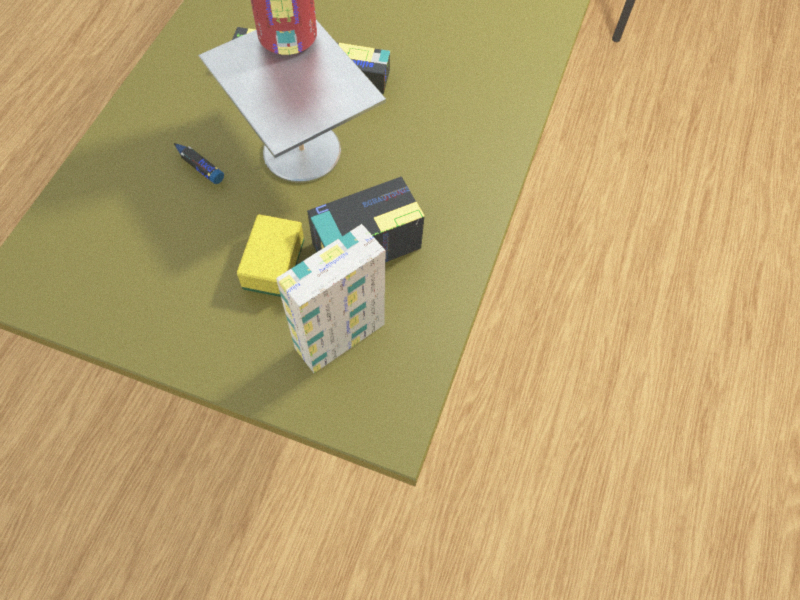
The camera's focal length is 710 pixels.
> The sponge located at (270,253) nearer to the lens than the box located at (335,297)? Answer yes or no.
No.
> the depth at the marker located at (200,164) (m)? Round it. Tell me briefly.
About 0.91 m.
> Give an estimate of the distance between the marker located at (200,164) and the spot at (327,264). Use m. Round it. Tell me briefly.
Around 0.33 m, point to point.
> Depth estimate for the spot at (683,392), please. Use m. Round it. Tell me briefly.
Looks like 1.78 m.
> By how much does the camera's distance to the spot at (143,14) exceed its distance to the spot at (228,70) (m)? Round it. Tell me briefly.
1.50 m more distance.
